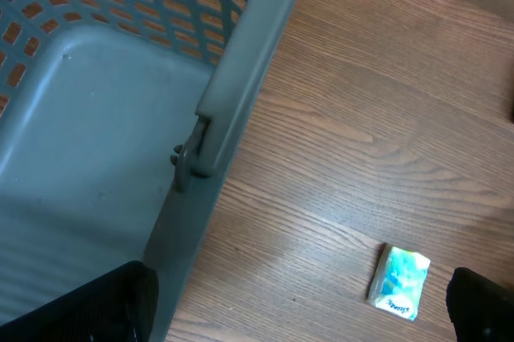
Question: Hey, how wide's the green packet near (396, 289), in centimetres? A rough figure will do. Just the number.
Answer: 6

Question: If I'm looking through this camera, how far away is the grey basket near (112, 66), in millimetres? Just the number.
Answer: 378

